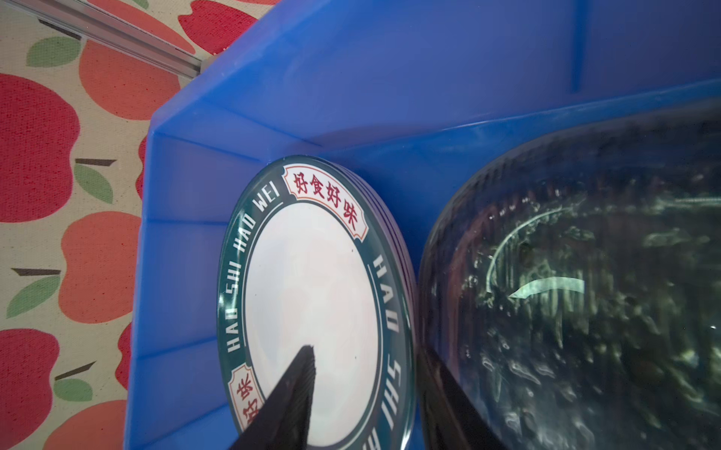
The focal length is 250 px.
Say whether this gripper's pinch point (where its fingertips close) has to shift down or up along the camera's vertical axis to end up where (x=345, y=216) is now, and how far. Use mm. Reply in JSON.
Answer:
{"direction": "up", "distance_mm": 49}

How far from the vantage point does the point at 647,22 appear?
65mm

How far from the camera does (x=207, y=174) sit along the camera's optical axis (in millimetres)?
211

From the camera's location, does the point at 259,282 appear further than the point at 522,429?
Yes

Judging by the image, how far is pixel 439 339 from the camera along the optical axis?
0.365 feet

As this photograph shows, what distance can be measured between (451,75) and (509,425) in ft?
0.423

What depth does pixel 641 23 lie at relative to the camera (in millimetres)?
66

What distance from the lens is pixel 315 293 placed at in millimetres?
159

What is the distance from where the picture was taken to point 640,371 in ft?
0.263

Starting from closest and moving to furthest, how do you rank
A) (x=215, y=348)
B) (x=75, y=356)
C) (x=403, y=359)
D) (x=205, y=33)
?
(x=403, y=359), (x=215, y=348), (x=205, y=33), (x=75, y=356)

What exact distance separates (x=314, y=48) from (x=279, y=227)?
119mm

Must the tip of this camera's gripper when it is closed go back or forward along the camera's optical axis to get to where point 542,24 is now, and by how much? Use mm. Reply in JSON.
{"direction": "back", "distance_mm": 25}

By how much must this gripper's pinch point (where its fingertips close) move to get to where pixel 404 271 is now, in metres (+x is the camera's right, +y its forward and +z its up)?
(0.019, 0.018, 0.027)

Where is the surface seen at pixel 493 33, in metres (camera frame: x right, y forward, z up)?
(0.038, 0.074, 0.050)

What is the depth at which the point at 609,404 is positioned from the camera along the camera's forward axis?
85 mm

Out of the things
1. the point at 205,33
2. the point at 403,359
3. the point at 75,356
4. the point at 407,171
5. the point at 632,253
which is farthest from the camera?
the point at 75,356

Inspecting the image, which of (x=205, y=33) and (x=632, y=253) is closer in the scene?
(x=632, y=253)

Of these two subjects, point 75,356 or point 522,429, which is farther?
point 75,356

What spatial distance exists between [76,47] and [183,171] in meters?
0.399

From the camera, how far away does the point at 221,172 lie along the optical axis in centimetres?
21.8

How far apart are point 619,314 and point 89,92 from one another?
2.106 ft

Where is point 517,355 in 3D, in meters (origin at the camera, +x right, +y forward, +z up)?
(0.060, 0.099, -0.052)

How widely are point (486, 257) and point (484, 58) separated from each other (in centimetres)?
6.9

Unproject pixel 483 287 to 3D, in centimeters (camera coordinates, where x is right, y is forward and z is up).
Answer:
(5.0, 10.5, -2.8)

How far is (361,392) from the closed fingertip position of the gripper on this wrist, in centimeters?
4.7

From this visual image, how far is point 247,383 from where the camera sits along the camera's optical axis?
184 mm

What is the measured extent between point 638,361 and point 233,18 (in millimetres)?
447
